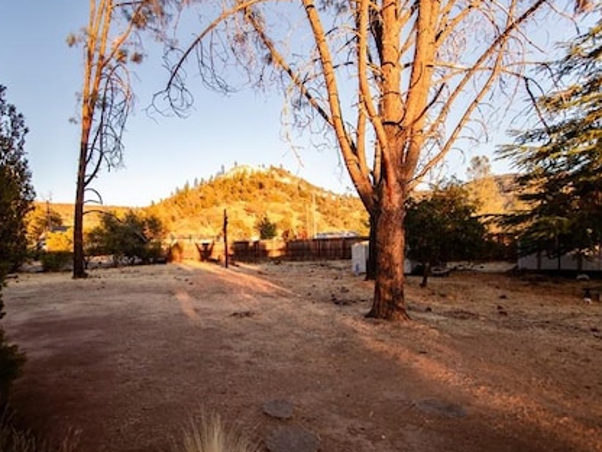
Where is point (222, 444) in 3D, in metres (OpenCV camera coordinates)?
(-0.49, 1.34, 2.26)

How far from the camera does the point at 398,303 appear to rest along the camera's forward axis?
21.1ft

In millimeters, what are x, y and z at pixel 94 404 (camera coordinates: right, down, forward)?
(-1891, 1636, 3232)

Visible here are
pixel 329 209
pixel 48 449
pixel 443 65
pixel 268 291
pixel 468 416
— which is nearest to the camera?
pixel 48 449

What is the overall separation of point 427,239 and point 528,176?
133 inches

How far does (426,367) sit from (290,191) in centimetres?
5042

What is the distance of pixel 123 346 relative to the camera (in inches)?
195

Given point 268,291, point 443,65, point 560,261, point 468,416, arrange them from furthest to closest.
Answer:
point 560,261 > point 268,291 > point 443,65 > point 468,416

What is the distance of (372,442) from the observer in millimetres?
2845

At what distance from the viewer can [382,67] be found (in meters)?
6.19

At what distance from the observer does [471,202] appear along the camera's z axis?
1150 centimetres

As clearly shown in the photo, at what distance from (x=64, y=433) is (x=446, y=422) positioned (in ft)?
9.96

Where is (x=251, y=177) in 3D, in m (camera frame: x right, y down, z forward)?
(-7.55, -6.94, 55.04)

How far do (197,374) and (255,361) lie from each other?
0.76 metres

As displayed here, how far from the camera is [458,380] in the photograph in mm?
4050

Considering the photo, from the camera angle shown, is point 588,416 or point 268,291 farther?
point 268,291

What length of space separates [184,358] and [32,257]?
210cm

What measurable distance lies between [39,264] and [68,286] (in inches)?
362

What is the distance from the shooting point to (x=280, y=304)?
26.6 ft

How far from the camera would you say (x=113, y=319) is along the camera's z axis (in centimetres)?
658

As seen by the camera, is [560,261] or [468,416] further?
[560,261]

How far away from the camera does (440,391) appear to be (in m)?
3.76

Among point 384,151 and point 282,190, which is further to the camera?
point 282,190
